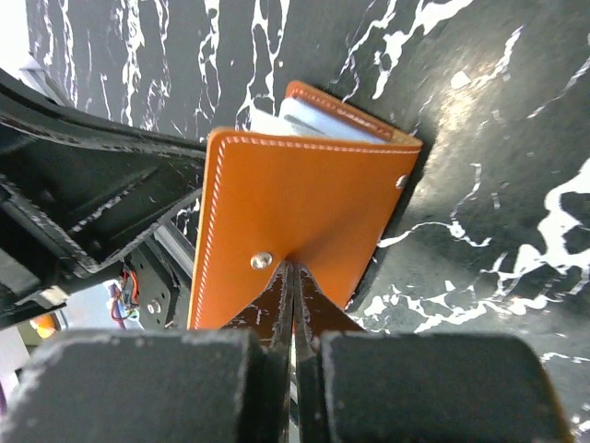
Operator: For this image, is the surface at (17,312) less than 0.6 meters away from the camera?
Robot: Yes
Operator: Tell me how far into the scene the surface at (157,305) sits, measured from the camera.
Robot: ~0.350 meters
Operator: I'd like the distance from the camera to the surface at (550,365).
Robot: ~0.137 meters
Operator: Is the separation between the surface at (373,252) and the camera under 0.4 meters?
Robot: Yes
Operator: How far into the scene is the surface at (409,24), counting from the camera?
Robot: ~0.140 meters
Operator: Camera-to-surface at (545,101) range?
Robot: ~0.118 meters
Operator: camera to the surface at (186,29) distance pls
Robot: ~0.229 meters
